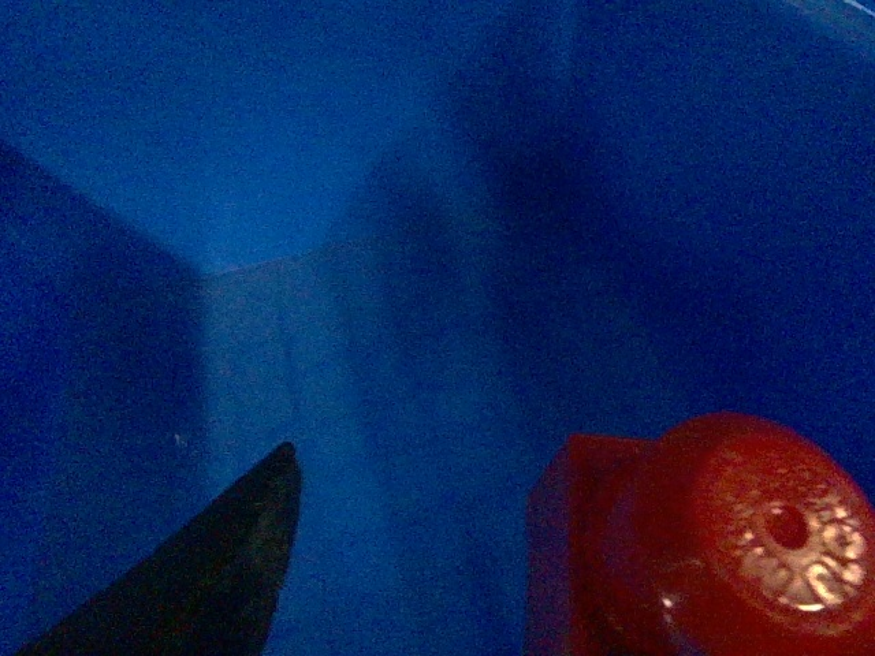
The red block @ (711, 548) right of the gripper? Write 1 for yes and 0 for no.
1
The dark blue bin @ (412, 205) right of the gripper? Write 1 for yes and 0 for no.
0
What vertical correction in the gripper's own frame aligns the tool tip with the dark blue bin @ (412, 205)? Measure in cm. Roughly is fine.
down by 3 centimeters
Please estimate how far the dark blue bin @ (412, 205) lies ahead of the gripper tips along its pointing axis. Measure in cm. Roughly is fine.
27 centimeters
